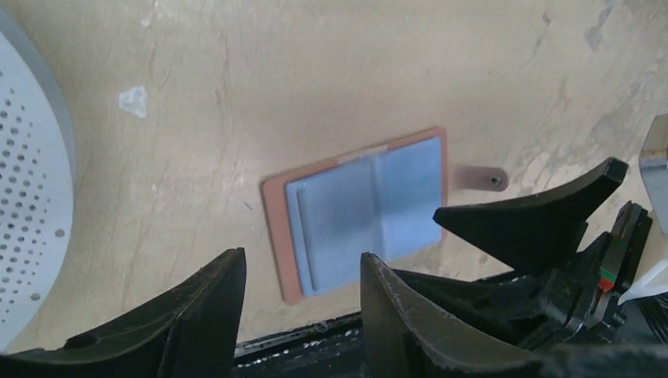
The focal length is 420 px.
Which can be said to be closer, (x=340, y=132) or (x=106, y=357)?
(x=106, y=357)

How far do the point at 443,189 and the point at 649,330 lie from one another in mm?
194

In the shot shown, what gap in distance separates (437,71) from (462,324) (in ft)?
0.90

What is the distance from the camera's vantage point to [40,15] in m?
0.20

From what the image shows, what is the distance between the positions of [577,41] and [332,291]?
1.070ft

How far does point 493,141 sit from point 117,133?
1.008 ft

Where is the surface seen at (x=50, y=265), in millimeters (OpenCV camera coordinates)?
(-118, 32, 170)

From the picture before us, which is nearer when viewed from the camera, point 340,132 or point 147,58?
point 147,58

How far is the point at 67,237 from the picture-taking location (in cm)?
17.0

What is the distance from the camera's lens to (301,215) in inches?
11.68

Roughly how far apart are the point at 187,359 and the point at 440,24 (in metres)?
0.30

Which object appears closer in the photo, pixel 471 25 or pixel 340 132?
pixel 340 132

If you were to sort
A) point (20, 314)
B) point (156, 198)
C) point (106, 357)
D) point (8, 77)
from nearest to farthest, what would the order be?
point (106, 357) → point (8, 77) → point (20, 314) → point (156, 198)

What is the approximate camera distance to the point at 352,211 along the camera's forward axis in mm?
318

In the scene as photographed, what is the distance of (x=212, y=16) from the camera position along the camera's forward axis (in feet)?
0.77

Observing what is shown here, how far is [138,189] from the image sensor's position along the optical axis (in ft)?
0.79

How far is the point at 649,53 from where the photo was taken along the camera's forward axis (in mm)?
467

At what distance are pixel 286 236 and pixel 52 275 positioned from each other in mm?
153

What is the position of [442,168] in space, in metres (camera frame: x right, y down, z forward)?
(0.093, -0.017, 0.361)

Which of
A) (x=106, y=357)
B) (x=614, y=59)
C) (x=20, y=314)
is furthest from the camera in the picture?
(x=614, y=59)

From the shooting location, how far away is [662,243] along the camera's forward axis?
6.80 inches

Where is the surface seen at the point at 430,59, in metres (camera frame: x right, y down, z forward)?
(0.073, -0.098, 0.319)

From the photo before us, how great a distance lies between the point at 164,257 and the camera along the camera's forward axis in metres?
0.26
